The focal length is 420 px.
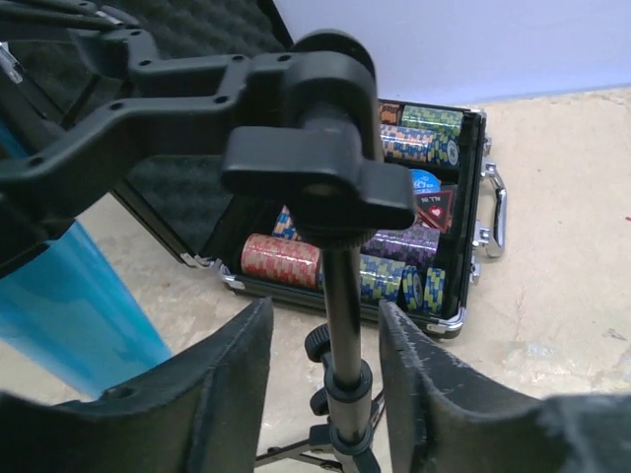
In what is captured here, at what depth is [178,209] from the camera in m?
0.360

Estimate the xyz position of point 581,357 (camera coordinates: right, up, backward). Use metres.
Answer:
(0.213, -0.097, -0.321)

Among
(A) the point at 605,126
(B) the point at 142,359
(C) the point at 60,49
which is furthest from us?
(A) the point at 605,126

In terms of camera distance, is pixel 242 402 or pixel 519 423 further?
pixel 242 402

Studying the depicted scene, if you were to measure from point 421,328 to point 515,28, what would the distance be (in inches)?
17.02

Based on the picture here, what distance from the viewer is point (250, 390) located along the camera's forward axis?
0.111 m

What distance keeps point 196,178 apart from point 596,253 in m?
0.381

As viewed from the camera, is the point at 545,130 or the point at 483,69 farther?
the point at 483,69

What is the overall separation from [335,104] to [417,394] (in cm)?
5.3

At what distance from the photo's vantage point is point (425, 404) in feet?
0.215

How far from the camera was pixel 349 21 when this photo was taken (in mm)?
509

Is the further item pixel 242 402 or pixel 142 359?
pixel 142 359

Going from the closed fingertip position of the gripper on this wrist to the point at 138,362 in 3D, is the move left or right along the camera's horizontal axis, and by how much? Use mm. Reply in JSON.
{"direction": "left", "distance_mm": 65}

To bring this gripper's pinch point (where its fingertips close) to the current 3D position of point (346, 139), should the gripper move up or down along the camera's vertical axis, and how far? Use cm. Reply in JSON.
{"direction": "up", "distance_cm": 4.2}

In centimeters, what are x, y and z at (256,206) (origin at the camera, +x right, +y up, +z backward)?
(-5.6, 2.9, -42.0)

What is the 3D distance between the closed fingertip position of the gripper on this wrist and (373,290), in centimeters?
19.5

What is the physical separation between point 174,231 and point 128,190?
0.048 meters

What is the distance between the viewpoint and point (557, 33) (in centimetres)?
53.4

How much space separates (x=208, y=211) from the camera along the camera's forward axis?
15.33 inches

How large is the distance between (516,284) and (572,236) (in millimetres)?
90

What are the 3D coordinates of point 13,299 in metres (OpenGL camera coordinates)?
(-0.072, -0.015, -0.106)

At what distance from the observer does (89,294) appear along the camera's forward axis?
4.81 inches

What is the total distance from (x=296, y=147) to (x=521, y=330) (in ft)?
1.105

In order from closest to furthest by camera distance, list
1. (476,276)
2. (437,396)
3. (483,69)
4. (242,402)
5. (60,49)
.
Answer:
(437,396) → (242,402) → (60,49) → (476,276) → (483,69)

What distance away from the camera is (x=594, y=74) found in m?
0.579

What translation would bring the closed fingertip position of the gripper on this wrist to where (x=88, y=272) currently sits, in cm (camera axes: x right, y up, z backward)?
(-6.5, 1.6, 2.8)

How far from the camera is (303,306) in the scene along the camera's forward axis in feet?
1.242
